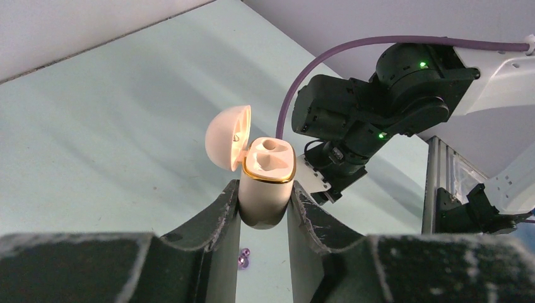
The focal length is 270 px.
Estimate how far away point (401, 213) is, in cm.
56.6
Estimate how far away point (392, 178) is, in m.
0.618
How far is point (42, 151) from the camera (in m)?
0.342
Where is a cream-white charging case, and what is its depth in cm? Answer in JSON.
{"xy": [268, 159], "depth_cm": 11.1}
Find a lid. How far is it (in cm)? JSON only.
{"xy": [229, 127], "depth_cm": 10.4}
